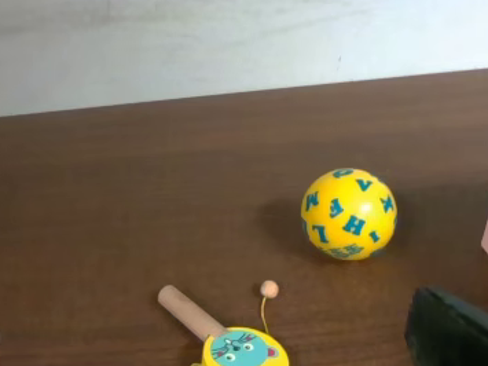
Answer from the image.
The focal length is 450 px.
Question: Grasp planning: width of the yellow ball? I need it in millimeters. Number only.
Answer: 67

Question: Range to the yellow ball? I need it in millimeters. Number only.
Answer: 314

